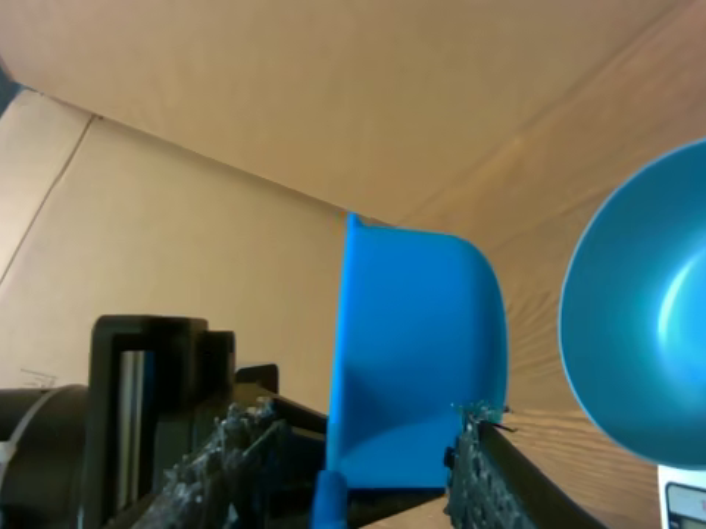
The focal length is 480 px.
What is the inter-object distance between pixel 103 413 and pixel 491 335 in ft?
0.343

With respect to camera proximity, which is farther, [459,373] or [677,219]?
[677,219]

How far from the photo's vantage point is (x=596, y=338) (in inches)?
12.00

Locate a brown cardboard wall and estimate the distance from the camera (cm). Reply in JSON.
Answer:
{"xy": [240, 102], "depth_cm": 71.1}

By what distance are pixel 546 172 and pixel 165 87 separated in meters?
0.555

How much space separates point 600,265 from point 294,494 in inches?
10.34

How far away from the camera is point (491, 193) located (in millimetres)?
661

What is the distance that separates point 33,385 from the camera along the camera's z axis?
761 mm

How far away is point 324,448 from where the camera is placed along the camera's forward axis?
13.1 centimetres

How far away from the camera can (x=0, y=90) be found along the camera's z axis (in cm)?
214.1

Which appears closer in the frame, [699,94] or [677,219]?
[677,219]

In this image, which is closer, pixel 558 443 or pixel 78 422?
pixel 78 422

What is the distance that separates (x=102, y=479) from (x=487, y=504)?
0.097 m

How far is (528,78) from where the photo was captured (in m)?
0.551

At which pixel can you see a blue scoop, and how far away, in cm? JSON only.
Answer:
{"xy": [408, 353], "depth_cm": 12.6}

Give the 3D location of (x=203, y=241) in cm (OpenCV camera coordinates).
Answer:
(-27.9, -4.3, 90.5)

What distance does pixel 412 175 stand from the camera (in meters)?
0.801

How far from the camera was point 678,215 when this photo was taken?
0.935ft

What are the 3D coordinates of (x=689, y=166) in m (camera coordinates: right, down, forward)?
(0.189, -0.055, 0.260)
